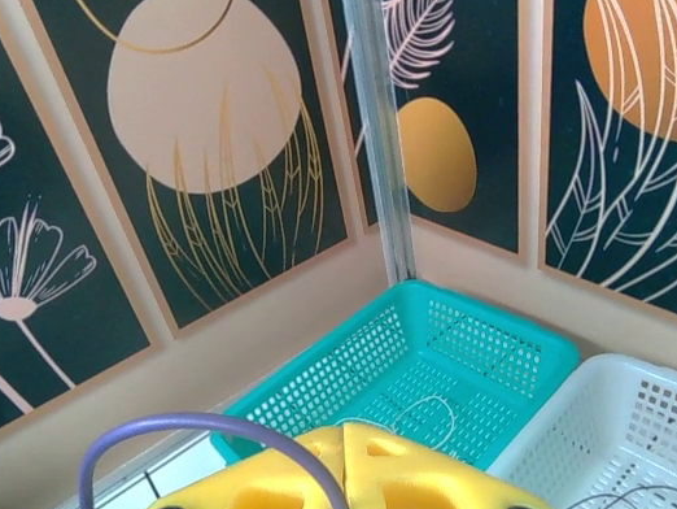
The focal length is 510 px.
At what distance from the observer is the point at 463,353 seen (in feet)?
2.25

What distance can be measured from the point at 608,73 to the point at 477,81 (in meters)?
0.17

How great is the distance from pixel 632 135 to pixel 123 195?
1.866 ft

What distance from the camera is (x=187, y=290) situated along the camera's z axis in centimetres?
71.0

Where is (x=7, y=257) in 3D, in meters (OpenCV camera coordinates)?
(-0.369, 0.004, 0.562)

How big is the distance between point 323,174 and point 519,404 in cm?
42.4

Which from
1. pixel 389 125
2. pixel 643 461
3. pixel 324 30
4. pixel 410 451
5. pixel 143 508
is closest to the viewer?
pixel 410 451

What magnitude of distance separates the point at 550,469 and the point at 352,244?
0.47 metres

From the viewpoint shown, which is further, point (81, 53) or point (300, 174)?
point (300, 174)

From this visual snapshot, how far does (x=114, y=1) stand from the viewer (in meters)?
0.55

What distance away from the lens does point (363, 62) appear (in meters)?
0.75

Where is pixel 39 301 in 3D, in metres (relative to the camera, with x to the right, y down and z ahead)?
(-0.354, 0.056, 0.597)

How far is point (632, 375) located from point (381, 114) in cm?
48.8

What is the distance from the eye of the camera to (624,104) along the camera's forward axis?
20.10 inches

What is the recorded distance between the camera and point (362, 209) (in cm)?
85.5

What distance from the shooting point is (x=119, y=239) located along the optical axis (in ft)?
2.08

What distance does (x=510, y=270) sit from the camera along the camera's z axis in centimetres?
74.3

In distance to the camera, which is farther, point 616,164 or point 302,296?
point 302,296

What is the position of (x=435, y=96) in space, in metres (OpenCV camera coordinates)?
(0.133, -0.217, 0.710)

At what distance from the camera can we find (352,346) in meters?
0.67

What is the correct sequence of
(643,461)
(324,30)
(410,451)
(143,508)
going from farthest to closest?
1. (324,30)
2. (143,508)
3. (643,461)
4. (410,451)

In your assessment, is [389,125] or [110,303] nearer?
[110,303]

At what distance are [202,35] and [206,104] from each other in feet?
0.26
